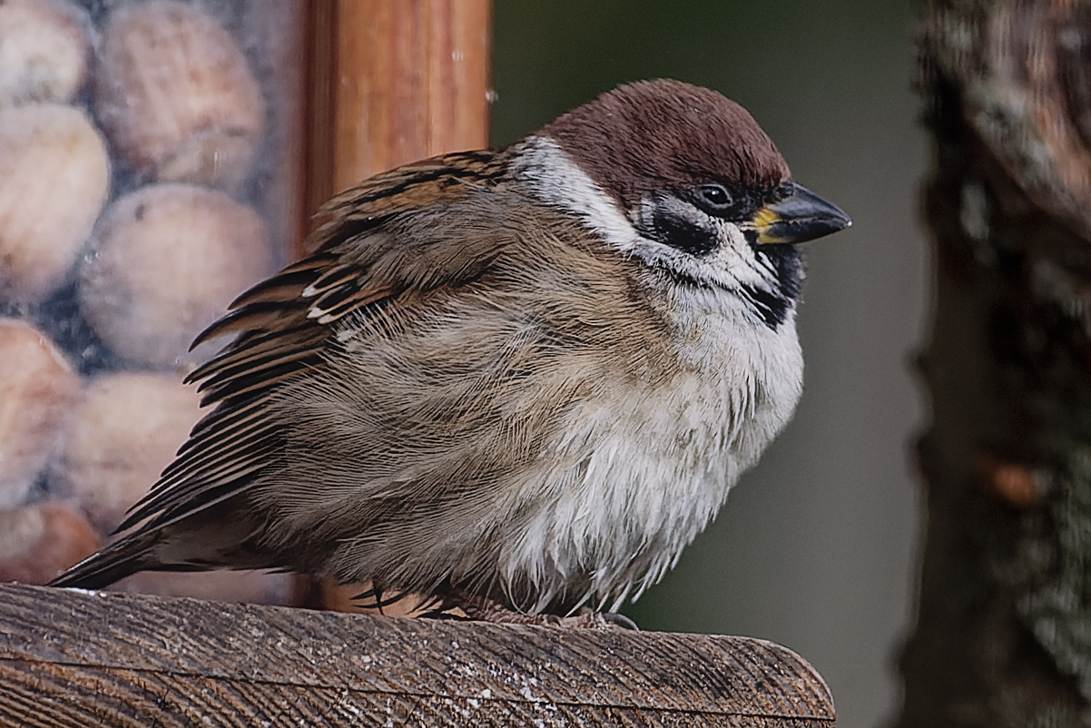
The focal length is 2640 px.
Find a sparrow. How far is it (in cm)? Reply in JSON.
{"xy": [506, 369], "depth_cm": 30.4}
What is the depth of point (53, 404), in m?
0.312
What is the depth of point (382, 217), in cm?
32.5
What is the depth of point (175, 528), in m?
0.311
